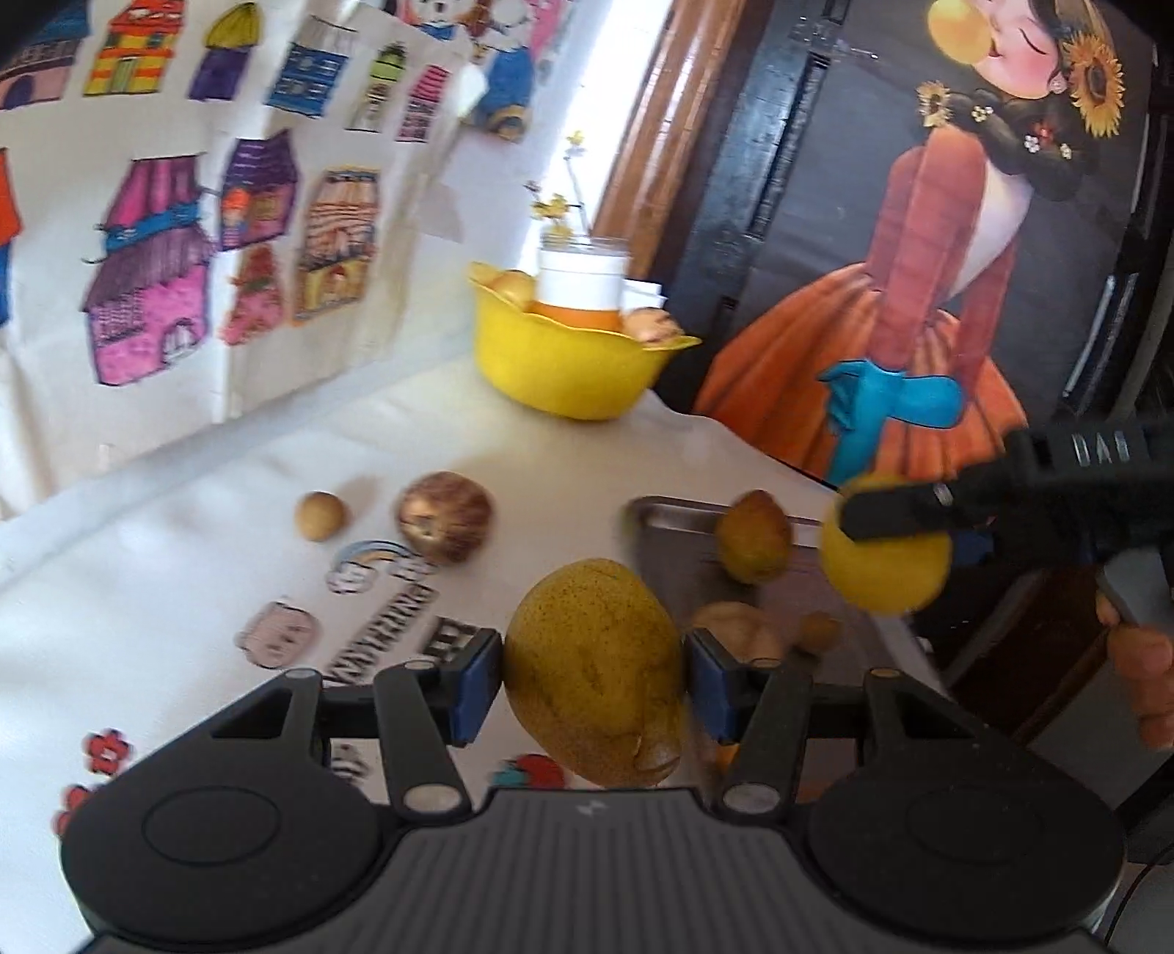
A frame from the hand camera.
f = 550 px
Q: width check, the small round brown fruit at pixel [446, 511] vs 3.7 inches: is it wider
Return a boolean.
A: false
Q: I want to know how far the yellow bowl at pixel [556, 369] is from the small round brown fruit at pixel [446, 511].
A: about 8.2 inches
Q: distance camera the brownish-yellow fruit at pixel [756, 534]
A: about 12.9 inches
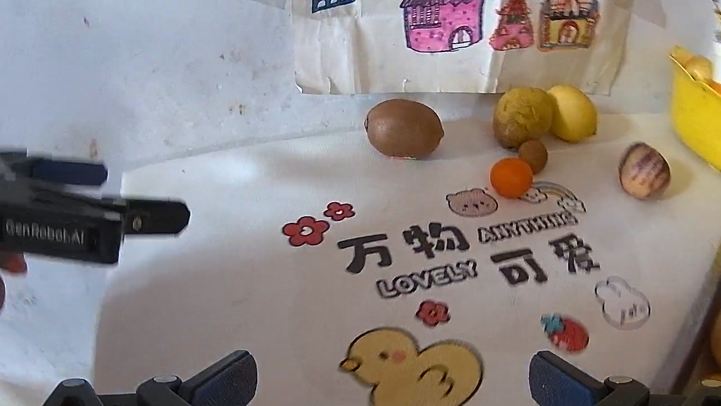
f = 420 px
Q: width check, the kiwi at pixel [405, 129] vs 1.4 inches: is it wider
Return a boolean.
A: true
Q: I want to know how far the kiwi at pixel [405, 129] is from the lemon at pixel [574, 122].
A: about 6.8 inches
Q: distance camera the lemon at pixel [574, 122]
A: about 14.4 inches
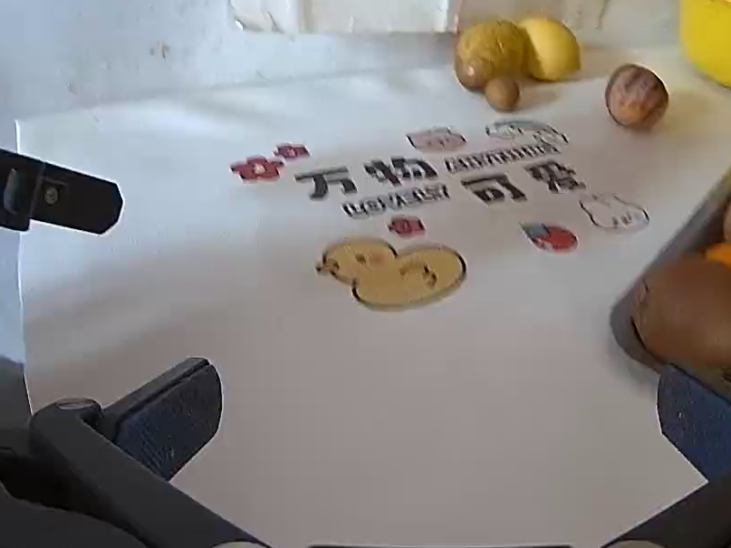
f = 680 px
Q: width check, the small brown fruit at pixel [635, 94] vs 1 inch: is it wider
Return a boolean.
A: true
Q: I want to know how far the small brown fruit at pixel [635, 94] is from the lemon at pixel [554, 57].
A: about 3.7 inches
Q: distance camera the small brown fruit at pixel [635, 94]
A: about 19.0 inches
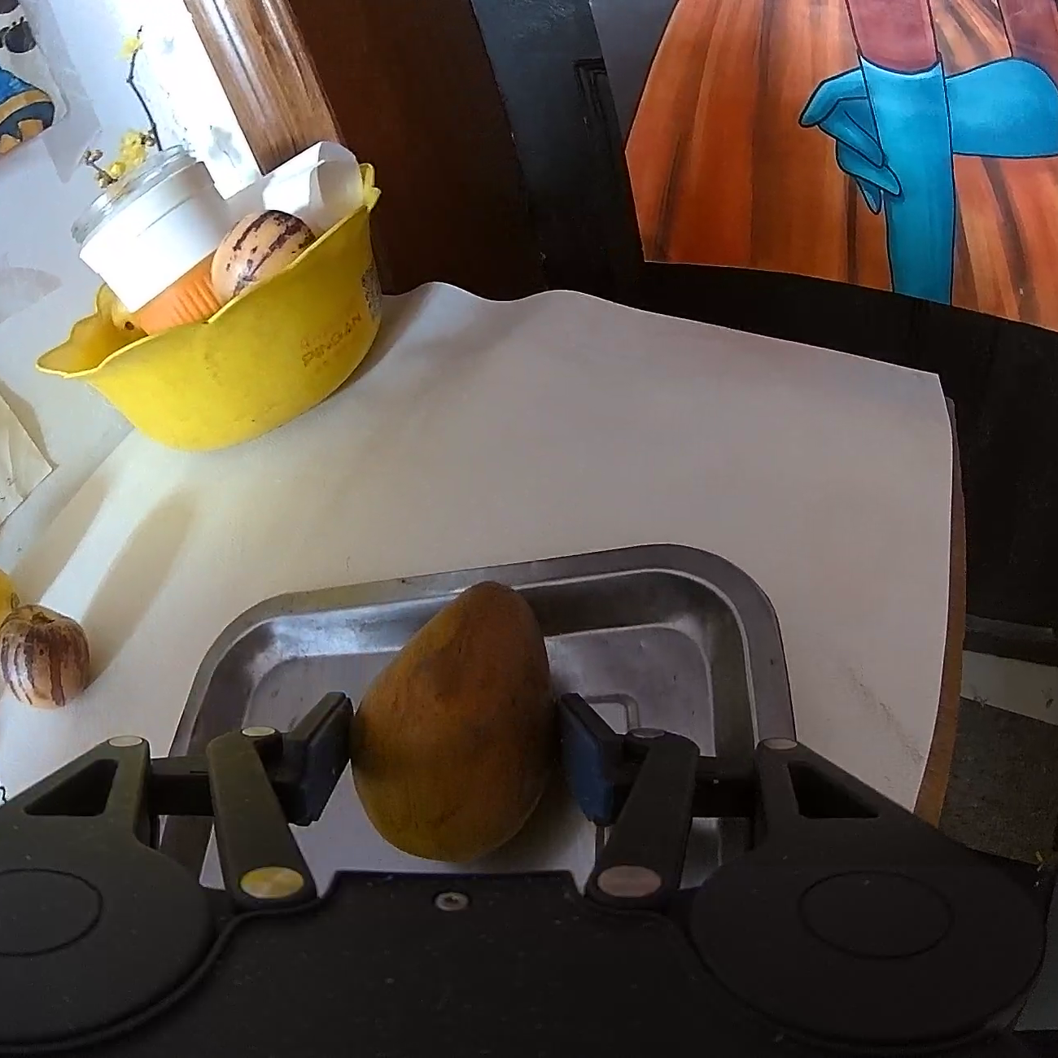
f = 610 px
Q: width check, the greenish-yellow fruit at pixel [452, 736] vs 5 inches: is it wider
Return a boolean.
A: false
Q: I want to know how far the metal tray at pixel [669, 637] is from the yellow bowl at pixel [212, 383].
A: about 9.0 inches
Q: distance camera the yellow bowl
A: about 10.5 inches
